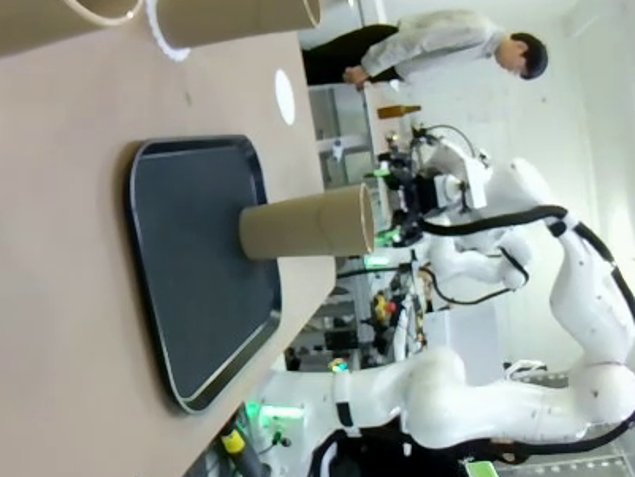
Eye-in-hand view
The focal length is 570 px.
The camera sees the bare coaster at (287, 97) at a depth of 1011 mm.
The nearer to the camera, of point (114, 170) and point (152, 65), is point (114, 170).
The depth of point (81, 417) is 375 mm.
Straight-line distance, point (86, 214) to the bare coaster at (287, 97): 650 mm.
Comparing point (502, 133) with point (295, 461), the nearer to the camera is point (295, 461).
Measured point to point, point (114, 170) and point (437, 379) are 698 mm apart.
